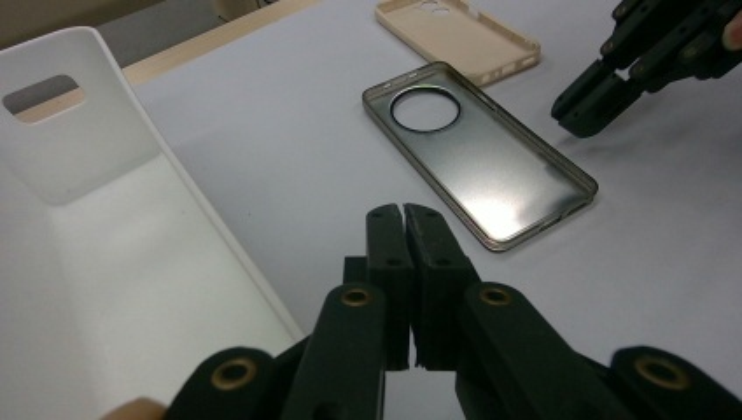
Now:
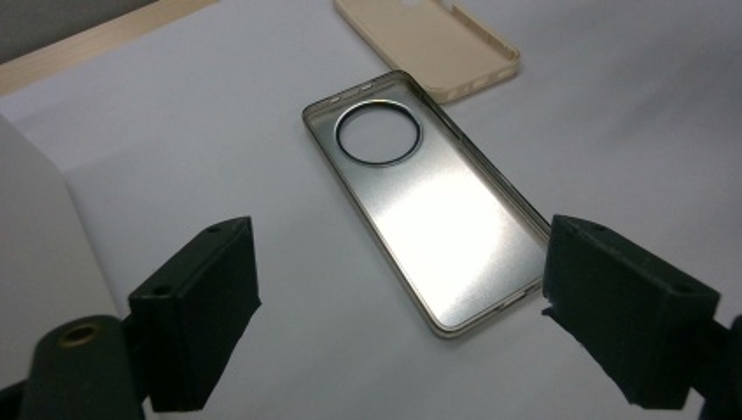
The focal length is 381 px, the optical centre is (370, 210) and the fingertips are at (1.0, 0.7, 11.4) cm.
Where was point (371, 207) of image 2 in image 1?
[427, 161]
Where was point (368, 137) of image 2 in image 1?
[417, 113]
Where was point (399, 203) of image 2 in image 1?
[450, 158]
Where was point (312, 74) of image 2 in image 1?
[364, 69]
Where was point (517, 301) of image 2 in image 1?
[554, 223]
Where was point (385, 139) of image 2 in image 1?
[431, 114]
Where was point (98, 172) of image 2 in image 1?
[195, 148]
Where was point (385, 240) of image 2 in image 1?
[443, 183]
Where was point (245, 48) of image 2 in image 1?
[305, 53]
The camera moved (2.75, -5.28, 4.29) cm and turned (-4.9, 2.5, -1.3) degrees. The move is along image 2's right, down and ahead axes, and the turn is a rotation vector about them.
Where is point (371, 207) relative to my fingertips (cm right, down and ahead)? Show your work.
Match in image 1: (427, 161)
Lens distortion: small
Without the rotation = (427, 161) rotated by (4.9, -2.5, 1.3) degrees = (412, 129)
Disparity in y = 129 - 207 = -78 px
Pixels from centre = 129 - 210 = -81 px
Depth = (focal length * move down - pixels from centre * move ahead) / disparity = (381 * (-5.28) - (-81) * 4.29) / (-78) = (-2011.68 - (-347.49)) / (-78) = -1664.19 / (-78) = 21.3 cm
Right of the camera = (x - centre x) * depth / focal length = (371 - 370) * 21.3 / 381 = 0.1 cm
Down from the camera = (y - centre y) * depth / focal length = (207 - 210) * 21.3 / 381 = -0.2 cm
From the fingertips = (right, down, depth) - fingertips = (0.1, -0.2, 21.3) - (1.0, 0.7, 11.4) = (-0.9, -0.9, 9.9) cm
Between the fingers? no
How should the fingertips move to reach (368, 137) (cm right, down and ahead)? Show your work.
Match in image 1: (417, 113)
Lens distortion: small
Without the rotation = (417, 113) rotated by (4.9, -2.5, 1.3) degrees = (404, 79)
Disparity in y = 79 - 137 = -58 px
Pixels from centre = 79 - 210 = -131 px
Depth = (focal length * move down - pixels from centre * move ahead) / disparity = (381 * (-5.28) - (-131) * 4.29) / (-58) = (-2011.68 - (-561.99)) / (-58) = -1449.69 / (-58) = 25.0 cm
Right of the camera = (x - centre x) * depth / focal length = (368 - 370) * 25.0 / 381 = -0.1 cm
Down from the camera = (y - centre y) * depth / focal length = (137 - 210) * 25.0 / 381 = -4.8 cm
From the fingertips = (right, down, depth) - fingertips = (-0.1, -4.8, 25.0) - (1.0, 0.7, 11.4) = (-1.1, -5.5, 13.6) cm
Between the fingers? no
